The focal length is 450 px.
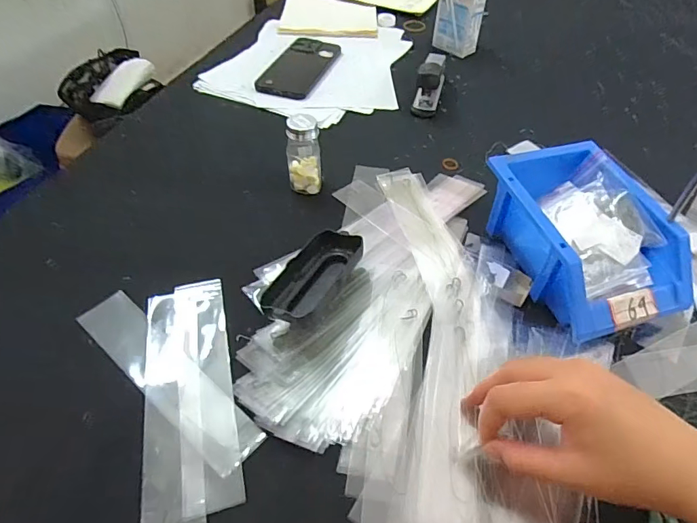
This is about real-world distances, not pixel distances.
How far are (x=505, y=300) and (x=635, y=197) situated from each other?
155 mm

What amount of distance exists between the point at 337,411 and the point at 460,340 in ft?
0.393

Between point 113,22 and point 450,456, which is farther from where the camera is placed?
point 113,22

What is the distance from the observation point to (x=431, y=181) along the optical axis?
51.7cm

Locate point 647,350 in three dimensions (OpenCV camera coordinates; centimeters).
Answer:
(26.5, 7.9, 38.0)

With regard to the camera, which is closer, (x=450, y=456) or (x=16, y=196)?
(x=450, y=456)

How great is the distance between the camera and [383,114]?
2.000 feet

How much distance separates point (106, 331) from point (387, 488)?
0.260 metres

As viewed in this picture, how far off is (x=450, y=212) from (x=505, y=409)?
0.245 metres

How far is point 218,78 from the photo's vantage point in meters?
0.644

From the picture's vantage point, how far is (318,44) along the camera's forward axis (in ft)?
2.291

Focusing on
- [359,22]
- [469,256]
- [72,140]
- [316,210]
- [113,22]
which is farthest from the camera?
[113,22]

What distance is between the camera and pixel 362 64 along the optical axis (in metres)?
0.686

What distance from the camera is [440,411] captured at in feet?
1.130

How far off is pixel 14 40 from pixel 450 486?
1331 mm

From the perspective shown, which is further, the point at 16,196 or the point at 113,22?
the point at 113,22

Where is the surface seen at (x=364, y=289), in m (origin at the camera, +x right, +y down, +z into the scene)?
(0.015, 0.025, 0.407)

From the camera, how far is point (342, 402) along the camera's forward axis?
1.125ft

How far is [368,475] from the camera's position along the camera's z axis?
31.4 centimetres

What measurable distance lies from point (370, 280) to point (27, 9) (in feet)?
4.017

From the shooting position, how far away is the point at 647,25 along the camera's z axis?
2.769ft

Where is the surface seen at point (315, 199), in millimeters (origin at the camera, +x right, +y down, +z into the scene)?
(-35, -68, 501)

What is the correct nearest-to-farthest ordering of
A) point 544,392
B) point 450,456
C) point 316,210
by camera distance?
point 544,392 → point 450,456 → point 316,210
